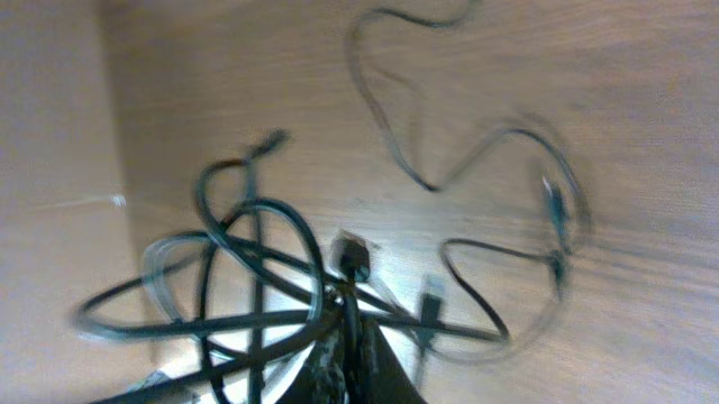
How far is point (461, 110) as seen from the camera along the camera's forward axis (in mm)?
307

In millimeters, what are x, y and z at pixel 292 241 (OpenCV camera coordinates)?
(-80, 51, 457)

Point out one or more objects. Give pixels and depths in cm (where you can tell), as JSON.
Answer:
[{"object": "paler plug", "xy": [433, 301], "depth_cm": 35.6}, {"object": "dark plug", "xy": [355, 258]}]

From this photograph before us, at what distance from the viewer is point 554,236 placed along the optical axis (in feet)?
0.92

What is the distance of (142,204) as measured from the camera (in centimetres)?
70.6

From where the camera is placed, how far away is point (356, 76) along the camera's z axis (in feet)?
1.19

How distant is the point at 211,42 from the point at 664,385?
0.59m

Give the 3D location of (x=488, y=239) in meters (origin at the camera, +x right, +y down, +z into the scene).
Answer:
(0.113, 0.033, 0.312)

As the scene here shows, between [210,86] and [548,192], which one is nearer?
[548,192]

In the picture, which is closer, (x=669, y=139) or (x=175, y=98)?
(x=669, y=139)

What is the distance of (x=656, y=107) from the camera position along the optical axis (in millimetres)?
232

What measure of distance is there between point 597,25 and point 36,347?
36.81 inches

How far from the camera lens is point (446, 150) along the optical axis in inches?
12.63

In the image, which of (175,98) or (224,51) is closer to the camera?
(224,51)

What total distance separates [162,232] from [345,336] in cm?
69.3

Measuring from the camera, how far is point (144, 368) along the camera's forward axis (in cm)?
81.1

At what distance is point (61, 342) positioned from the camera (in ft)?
2.25

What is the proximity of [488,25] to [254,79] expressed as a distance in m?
0.29
